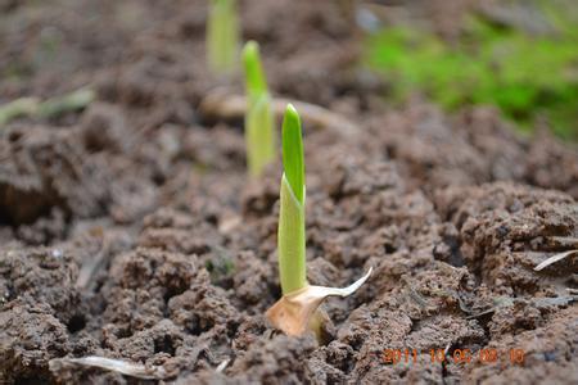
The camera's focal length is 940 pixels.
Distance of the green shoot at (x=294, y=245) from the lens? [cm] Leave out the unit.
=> 31.2
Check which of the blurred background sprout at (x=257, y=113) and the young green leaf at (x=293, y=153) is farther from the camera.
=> blurred background sprout
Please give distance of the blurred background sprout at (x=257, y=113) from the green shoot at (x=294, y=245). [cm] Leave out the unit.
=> 13.5
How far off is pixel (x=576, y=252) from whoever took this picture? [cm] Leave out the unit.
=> 31.0
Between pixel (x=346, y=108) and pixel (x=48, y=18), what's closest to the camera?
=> pixel (x=346, y=108)
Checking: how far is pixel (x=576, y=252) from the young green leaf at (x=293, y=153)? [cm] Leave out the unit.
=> 9.9
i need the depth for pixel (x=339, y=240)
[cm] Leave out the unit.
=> 35.9
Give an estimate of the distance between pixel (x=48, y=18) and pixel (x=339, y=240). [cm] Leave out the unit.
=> 32.4
